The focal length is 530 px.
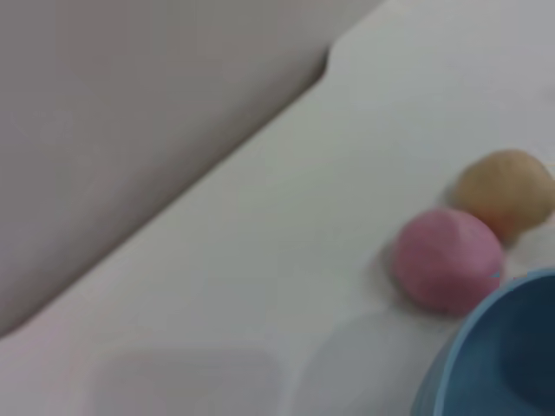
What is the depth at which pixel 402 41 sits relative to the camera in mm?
477

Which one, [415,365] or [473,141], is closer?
[415,365]

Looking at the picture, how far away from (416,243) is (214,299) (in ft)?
0.419

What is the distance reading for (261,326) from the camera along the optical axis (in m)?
0.318

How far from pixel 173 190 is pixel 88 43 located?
0.152m

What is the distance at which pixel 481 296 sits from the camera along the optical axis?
0.298 m

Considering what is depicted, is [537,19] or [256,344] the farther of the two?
[537,19]

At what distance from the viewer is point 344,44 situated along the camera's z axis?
1.571 ft

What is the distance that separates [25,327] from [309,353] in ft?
0.569

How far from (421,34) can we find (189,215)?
276 mm

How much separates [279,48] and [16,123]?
21.9 centimetres

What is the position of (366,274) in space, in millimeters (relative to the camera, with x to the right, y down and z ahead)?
(60, 41, 337)

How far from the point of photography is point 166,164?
397 millimetres

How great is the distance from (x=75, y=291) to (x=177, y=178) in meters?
0.120

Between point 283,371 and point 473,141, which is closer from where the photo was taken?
point 283,371

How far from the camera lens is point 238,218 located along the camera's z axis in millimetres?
367

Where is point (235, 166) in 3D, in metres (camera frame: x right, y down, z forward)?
(-0.027, -0.033, 0.397)

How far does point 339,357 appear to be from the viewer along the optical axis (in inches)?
12.02

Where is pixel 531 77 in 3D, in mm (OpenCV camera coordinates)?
(215, -110, 442)

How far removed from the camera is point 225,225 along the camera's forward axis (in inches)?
14.32

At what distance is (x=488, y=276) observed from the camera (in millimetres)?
296
